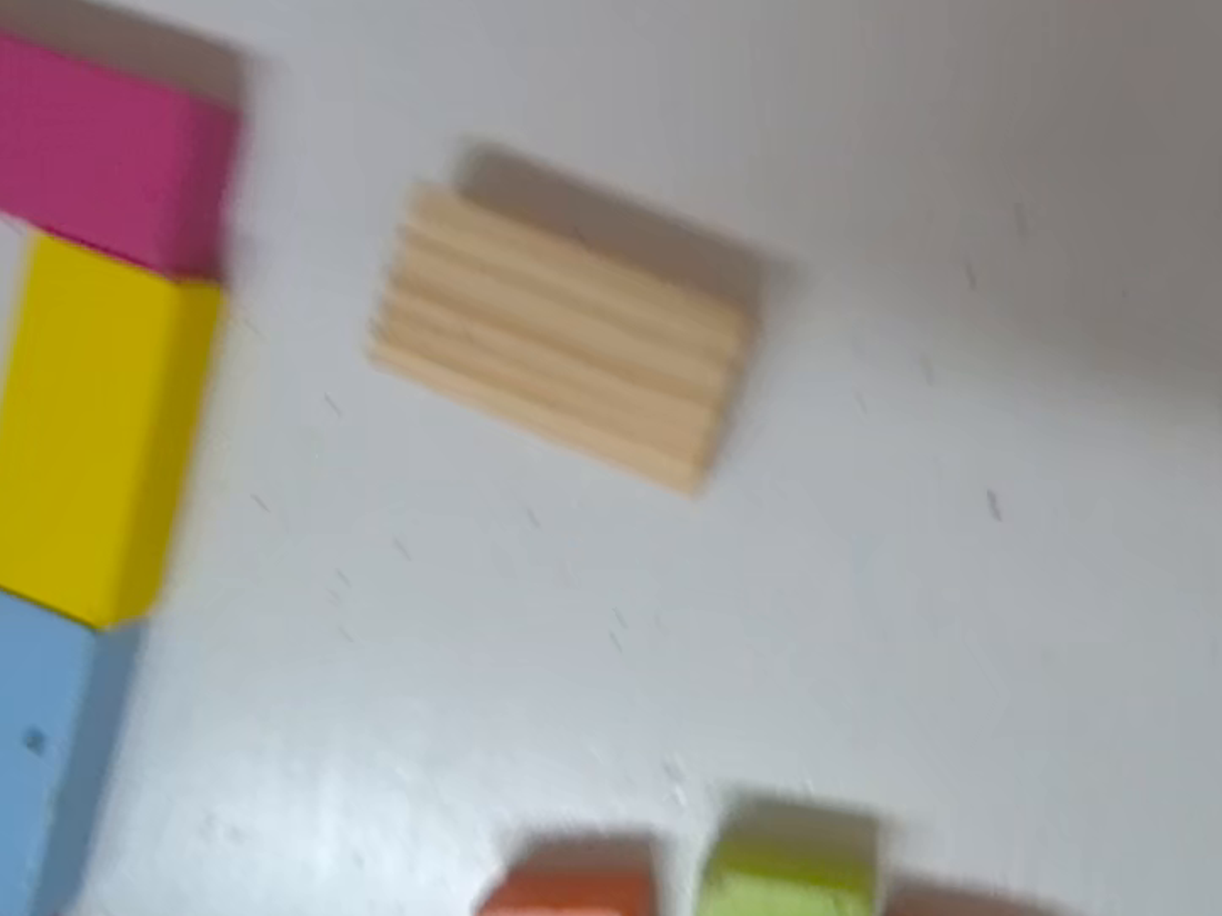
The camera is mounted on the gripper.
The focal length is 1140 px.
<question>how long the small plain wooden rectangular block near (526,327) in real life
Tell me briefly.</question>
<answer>2.4 inches or so.</answer>
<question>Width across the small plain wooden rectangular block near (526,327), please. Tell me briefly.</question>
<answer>I'd say 1.1 inches.</answer>
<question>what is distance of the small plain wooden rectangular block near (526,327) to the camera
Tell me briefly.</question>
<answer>7.3 inches or so.</answer>
